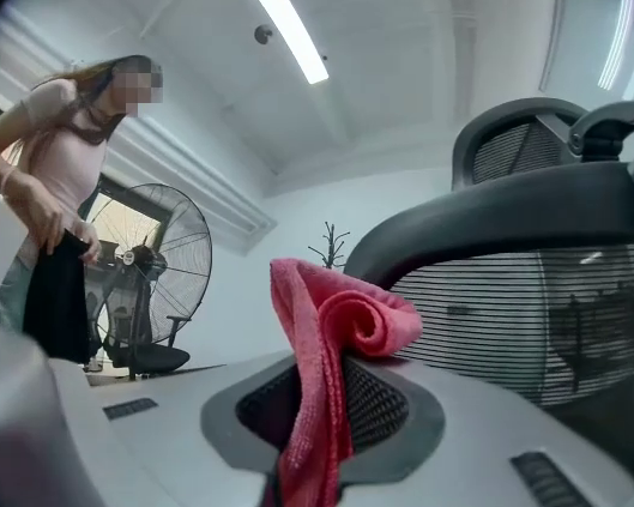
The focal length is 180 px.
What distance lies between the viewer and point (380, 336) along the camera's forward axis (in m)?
0.08

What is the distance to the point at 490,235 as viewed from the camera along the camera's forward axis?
75 millimetres

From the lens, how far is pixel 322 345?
0.263ft

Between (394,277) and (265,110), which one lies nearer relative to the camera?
(394,277)

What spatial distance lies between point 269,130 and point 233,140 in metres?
0.55

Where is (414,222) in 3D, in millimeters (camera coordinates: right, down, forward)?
(64, -21, 109)

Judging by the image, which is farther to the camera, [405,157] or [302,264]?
[405,157]

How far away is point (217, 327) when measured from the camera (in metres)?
2.03

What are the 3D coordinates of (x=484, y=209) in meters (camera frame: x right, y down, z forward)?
(0.095, -0.027, 0.078)

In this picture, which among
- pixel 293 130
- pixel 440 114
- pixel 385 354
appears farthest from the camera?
pixel 293 130

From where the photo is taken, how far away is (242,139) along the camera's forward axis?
233.9cm

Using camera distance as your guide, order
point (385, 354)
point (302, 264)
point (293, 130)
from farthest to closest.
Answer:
point (293, 130), point (302, 264), point (385, 354)

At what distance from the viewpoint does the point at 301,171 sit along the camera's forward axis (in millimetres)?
2627

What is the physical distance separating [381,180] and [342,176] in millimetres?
530

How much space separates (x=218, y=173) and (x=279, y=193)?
1.10 meters

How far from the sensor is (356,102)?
1.96 meters

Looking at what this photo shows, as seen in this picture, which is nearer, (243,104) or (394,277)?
(394,277)

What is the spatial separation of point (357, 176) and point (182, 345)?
2846 millimetres

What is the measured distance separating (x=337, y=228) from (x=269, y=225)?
103.1cm

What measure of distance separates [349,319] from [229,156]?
274.3cm

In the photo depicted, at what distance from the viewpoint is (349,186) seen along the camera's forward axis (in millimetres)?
2086

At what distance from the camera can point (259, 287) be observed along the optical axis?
2.16m

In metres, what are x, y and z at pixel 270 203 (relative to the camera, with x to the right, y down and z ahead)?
(-0.701, -0.755, 2.642)
